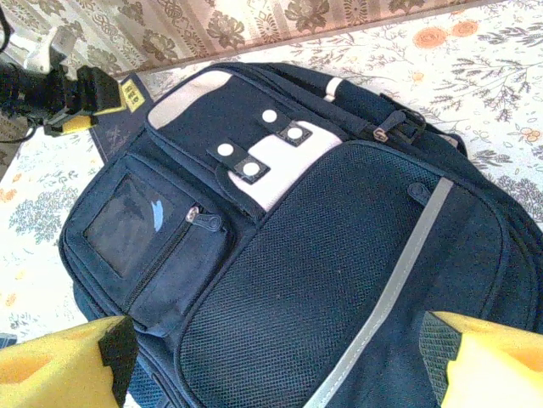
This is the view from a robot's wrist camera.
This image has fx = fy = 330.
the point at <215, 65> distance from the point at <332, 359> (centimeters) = 32.9
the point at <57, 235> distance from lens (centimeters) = 51.3
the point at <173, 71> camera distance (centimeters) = 59.5
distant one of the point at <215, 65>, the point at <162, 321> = point at <215, 65>
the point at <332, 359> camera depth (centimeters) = 21.0
